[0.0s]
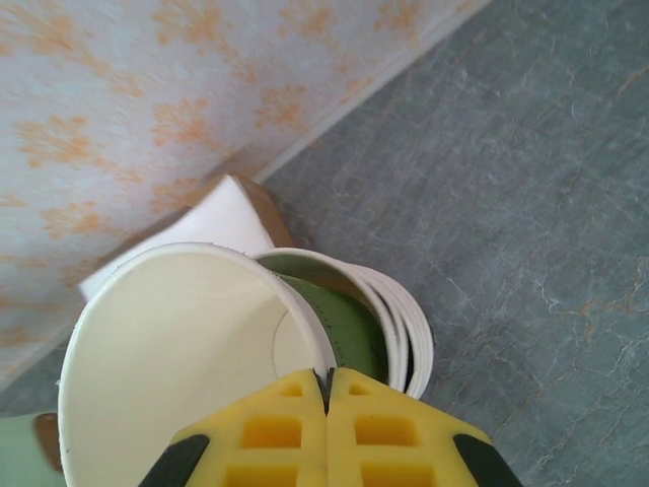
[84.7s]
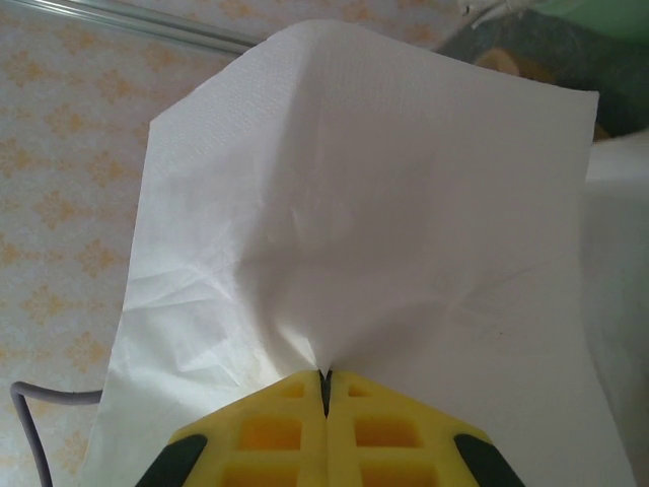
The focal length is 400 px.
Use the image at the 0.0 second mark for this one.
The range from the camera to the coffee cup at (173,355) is 14 centimetres.
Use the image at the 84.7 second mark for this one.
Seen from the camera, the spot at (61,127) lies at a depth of 61 centimetres.
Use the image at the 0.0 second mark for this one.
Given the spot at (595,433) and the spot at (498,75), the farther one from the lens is the spot at (498,75).
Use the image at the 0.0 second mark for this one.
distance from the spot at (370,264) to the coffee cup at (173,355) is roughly 23 centimetres
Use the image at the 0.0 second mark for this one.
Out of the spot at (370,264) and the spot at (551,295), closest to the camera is the spot at (551,295).
